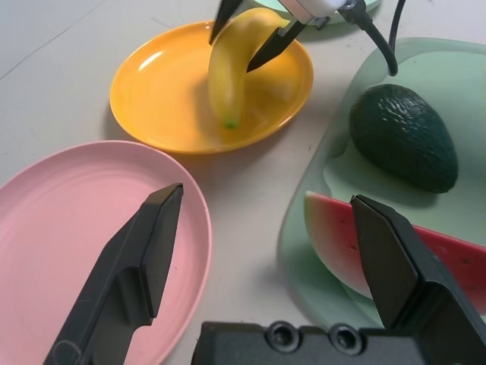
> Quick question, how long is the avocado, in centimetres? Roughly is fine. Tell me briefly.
8 centimeters, roughly.
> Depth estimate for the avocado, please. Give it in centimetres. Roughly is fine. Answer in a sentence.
It's 19 centimeters away.
